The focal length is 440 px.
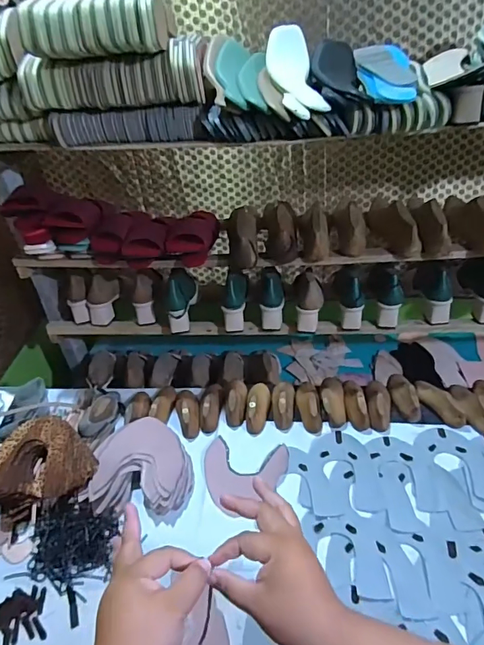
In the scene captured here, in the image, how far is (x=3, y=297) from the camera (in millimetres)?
1256

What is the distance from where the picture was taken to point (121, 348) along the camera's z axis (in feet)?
4.84

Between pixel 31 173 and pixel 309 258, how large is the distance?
2.824ft

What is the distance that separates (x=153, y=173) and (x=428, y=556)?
3.637 feet

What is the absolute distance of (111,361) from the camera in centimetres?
131.5

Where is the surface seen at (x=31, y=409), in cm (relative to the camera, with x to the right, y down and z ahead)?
(-47.8, 19.7, 99.6)

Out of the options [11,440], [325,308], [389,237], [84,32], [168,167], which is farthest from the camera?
[168,167]

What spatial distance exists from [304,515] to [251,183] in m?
0.87

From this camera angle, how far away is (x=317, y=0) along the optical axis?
977 millimetres

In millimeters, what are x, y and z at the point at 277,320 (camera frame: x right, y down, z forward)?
(85, -6, 1054)

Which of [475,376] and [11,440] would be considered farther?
[475,376]

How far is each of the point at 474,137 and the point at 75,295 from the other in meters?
1.09

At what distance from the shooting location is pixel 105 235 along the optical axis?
96.4cm

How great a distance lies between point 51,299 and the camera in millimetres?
1200

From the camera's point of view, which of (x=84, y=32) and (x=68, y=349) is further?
(x=68, y=349)

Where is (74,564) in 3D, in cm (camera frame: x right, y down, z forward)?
(-28.4, 41.2, 74.4)

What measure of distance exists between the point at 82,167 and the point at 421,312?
39.86 inches

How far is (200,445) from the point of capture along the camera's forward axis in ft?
3.06

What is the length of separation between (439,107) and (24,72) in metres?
0.71

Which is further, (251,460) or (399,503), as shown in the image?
(251,460)

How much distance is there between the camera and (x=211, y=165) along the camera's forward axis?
3.996 feet

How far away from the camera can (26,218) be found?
980 mm

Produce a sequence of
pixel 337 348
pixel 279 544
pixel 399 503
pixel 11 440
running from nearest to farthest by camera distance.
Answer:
pixel 279 544 → pixel 399 503 → pixel 11 440 → pixel 337 348
